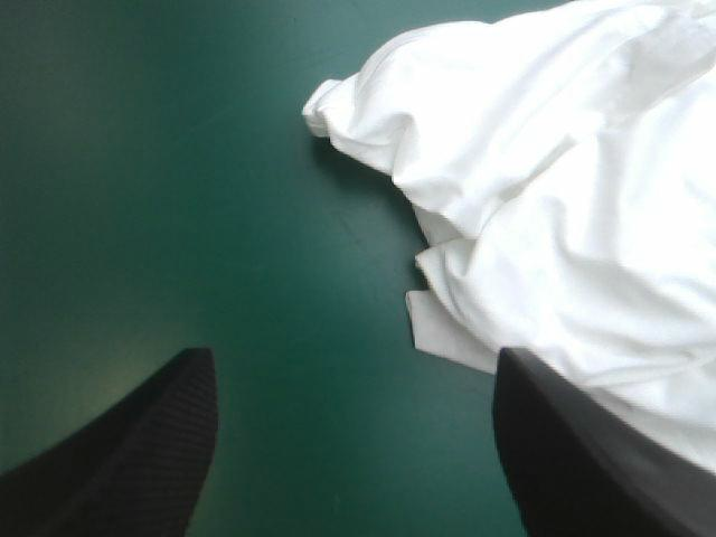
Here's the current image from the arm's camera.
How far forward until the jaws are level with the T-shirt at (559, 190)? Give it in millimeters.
about 167 mm
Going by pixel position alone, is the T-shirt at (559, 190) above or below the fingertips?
above
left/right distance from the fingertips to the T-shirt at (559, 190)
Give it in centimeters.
right by 10.3 cm
